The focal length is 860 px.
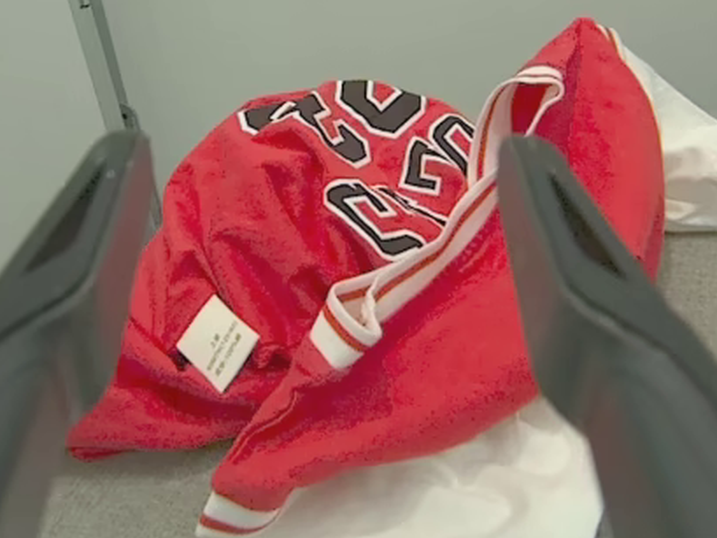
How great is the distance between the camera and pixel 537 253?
0.097 m

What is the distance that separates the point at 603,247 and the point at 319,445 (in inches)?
8.51

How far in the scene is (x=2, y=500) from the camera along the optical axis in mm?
69

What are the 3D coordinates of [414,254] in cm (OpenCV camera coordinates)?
(2.1, -0.6, 33.3)

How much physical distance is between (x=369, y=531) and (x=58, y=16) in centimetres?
66.8

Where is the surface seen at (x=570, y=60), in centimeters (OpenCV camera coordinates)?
(10.0, -9.9, 40.2)

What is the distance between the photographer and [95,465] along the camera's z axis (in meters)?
0.372

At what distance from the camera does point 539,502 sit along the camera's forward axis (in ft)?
1.015

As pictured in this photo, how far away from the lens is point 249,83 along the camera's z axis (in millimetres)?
1037

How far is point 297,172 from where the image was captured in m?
0.365

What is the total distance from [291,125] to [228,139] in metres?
0.030

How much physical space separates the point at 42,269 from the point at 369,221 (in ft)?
0.919

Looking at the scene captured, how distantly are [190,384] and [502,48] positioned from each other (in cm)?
65.9

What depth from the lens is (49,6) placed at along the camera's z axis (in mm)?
796

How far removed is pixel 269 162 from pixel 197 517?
0.143m

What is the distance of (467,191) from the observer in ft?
1.176

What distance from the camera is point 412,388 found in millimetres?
320

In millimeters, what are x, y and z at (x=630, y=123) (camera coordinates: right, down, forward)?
(122, -66, 390)
